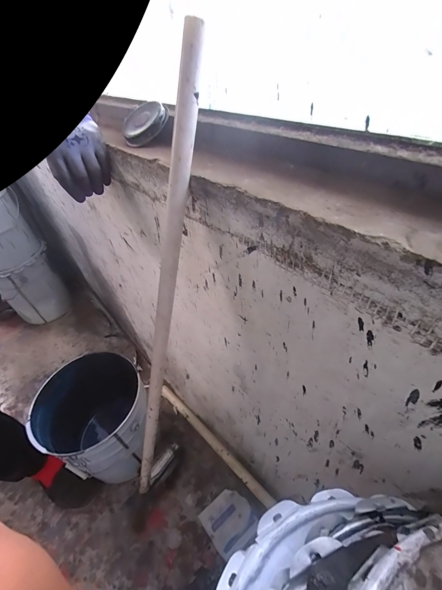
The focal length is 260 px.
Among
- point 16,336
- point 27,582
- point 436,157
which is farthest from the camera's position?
point 16,336

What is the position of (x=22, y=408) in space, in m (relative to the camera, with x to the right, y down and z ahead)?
(-0.828, 0.473, 1.089)

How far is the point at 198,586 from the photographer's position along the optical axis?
71.3 cm

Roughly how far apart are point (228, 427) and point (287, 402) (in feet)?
1.405

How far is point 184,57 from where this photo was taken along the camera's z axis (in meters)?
0.265

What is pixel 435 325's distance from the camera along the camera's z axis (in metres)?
0.207

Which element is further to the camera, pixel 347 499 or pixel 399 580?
pixel 347 499

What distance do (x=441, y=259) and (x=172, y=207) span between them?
276 mm

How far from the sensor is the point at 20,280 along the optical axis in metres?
1.190

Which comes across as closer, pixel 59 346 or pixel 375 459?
pixel 375 459

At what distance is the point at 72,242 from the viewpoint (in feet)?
3.765

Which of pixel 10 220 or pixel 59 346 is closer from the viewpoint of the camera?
pixel 10 220

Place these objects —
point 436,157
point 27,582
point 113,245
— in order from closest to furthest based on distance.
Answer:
point 436,157 → point 27,582 → point 113,245

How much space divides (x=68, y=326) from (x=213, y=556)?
1.137m

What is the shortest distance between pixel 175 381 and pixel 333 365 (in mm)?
805

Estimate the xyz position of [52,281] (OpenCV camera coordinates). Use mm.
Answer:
(-849, -69, 1318)

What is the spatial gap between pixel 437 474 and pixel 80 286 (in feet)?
5.162

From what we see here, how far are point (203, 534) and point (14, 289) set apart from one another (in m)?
1.237

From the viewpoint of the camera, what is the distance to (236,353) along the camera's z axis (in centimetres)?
50.3

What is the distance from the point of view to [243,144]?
0.344 meters

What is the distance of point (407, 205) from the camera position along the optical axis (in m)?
0.239

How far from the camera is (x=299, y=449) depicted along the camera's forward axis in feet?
1.668

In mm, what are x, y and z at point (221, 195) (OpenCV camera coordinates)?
(0, -117, 307)
